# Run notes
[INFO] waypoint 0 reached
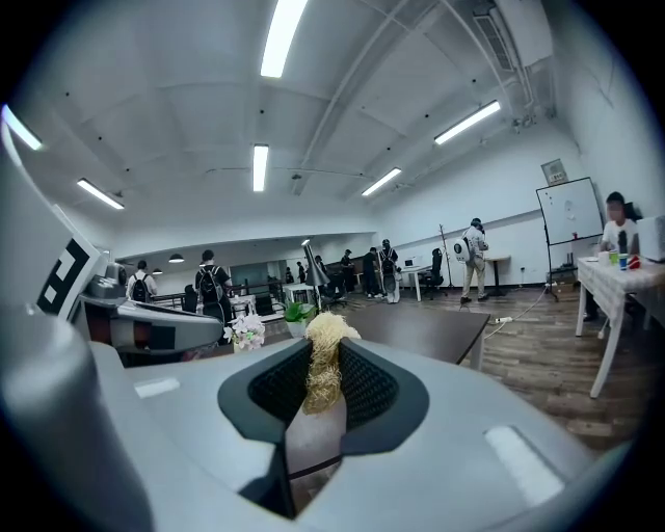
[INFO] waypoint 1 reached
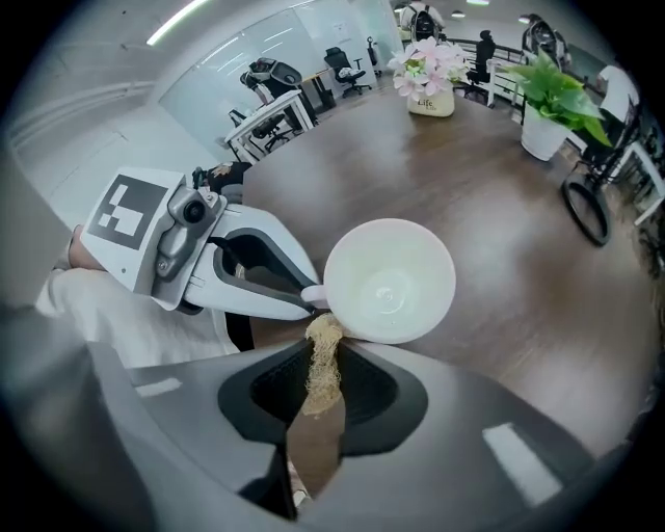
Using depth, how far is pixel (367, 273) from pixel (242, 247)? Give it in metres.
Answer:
~0.12 m
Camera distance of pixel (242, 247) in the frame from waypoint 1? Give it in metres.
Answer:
~0.14 m
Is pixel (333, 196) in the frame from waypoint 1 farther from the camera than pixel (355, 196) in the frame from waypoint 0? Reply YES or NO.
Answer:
NO
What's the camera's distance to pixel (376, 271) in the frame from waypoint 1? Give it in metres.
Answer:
~0.10 m
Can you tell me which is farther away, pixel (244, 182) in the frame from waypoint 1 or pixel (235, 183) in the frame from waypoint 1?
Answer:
pixel (235, 183) in the frame from waypoint 1
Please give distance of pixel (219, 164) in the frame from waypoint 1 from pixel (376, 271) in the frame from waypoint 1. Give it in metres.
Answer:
~2.08 m
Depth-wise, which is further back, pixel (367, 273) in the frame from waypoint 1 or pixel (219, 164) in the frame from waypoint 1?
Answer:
pixel (219, 164) in the frame from waypoint 1
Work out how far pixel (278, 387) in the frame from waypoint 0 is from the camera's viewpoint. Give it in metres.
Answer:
~0.06 m
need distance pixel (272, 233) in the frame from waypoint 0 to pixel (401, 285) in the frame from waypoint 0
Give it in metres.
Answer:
~3.99 m
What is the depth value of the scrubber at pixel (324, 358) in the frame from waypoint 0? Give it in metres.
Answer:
~0.10 m
